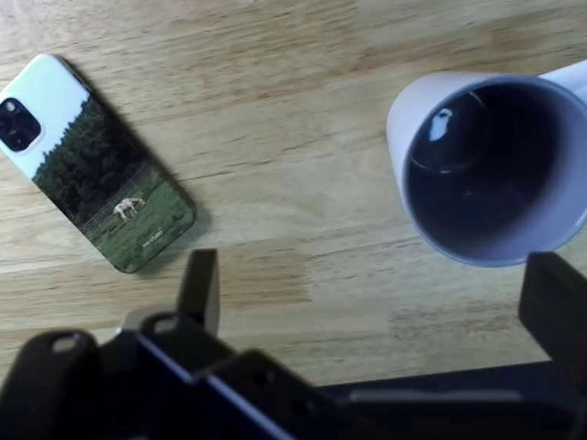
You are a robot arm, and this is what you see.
**Question:** What is the longest dimension of the phone?
A. 0.147 metres
B. 0.440 metres
C. 0.254 metres
**Answer:** A. 0.147 metres

**Question:** Depth to the mug, please.
A. 0.648 metres
B. 2.266 metres
C. 0.347 metres
D. 1.212 metres
**Answer:** C. 0.347 metres

